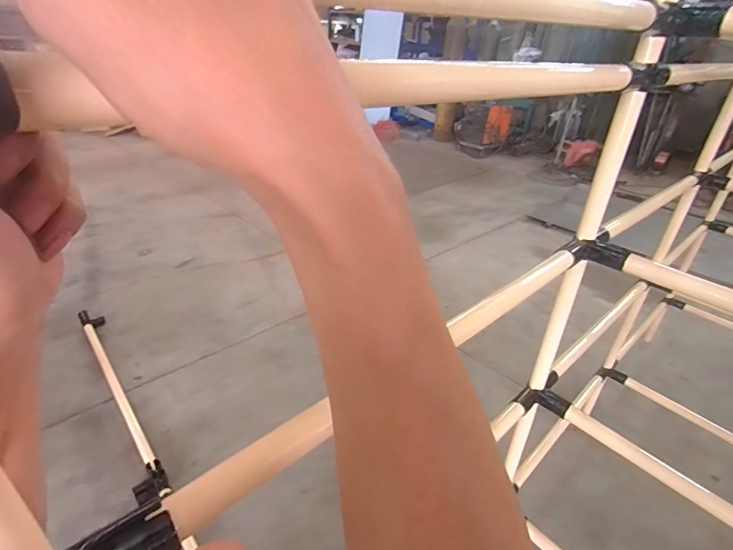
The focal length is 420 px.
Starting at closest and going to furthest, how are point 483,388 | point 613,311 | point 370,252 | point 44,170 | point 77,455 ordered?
point 370,252, point 44,170, point 613,311, point 77,455, point 483,388

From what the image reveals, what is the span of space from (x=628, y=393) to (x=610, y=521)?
47.9 centimetres

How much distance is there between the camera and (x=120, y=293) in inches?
74.56

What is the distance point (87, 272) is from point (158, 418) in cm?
113.2

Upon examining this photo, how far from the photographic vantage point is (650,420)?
4.601ft

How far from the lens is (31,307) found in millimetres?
173

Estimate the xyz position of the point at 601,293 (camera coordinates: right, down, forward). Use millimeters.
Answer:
(1055, 82, 1887)

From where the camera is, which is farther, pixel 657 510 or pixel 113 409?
pixel 113 409

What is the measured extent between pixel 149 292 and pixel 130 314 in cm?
17.8

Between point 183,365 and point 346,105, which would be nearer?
point 346,105

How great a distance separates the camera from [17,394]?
0.650ft

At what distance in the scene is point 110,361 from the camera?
1.509 m

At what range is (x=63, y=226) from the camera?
0.195 m

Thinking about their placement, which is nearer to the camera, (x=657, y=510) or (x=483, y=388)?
(x=657, y=510)

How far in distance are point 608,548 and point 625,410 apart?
1.463 ft

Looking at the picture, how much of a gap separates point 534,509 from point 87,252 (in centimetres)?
233.7

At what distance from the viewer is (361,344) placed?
0.388ft

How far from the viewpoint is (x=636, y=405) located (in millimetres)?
1446

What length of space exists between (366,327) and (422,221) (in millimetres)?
2412

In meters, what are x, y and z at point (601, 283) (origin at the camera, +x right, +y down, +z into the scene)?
(1.063, 0.038, 1.902)

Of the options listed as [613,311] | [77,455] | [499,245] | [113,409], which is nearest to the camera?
[613,311]

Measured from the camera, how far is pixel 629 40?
500 mm

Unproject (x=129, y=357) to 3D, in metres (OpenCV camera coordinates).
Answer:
(-0.871, 0.303, 1.543)
